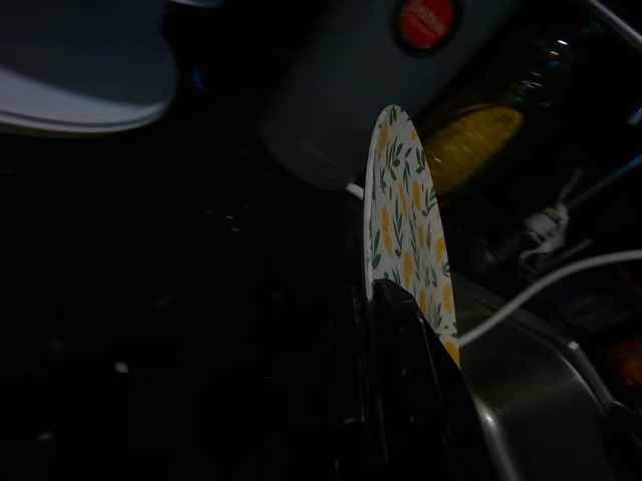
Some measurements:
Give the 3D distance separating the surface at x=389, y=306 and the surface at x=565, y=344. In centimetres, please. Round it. As the crow flies, the surface at x=389, y=306 to the surface at x=565, y=344 is 67 centimetres.
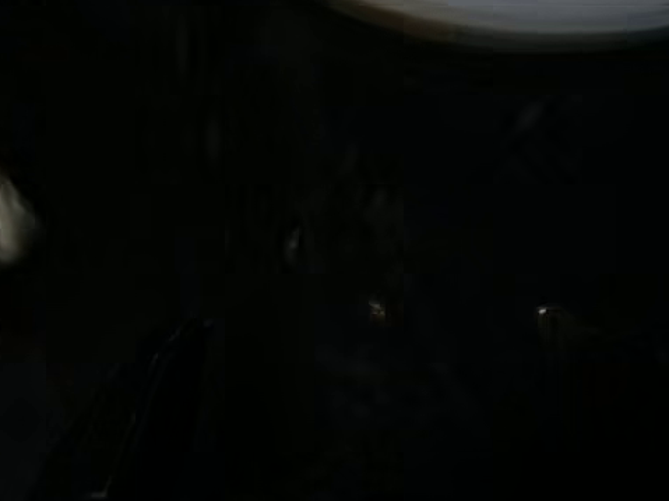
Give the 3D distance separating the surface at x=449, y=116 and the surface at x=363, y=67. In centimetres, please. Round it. As the crow flies, the surface at x=449, y=116 to the surface at x=363, y=67 is 4 centimetres.
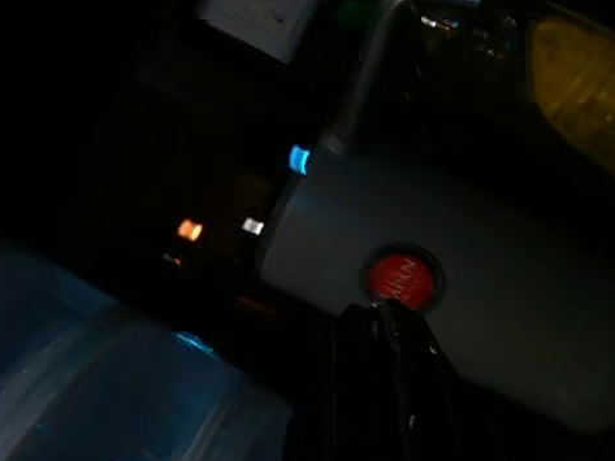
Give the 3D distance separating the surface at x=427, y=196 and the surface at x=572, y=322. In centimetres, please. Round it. As the crow flies, the surface at x=427, y=196 to the surface at x=572, y=322 is 11 centimetres.
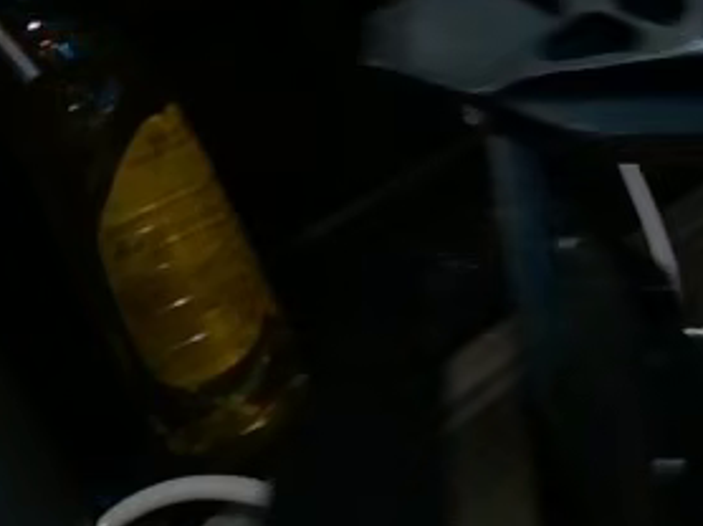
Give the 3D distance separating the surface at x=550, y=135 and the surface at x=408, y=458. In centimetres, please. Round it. As the crow flies, the surface at x=550, y=135 to the surface at x=408, y=458 is 4 centimetres.
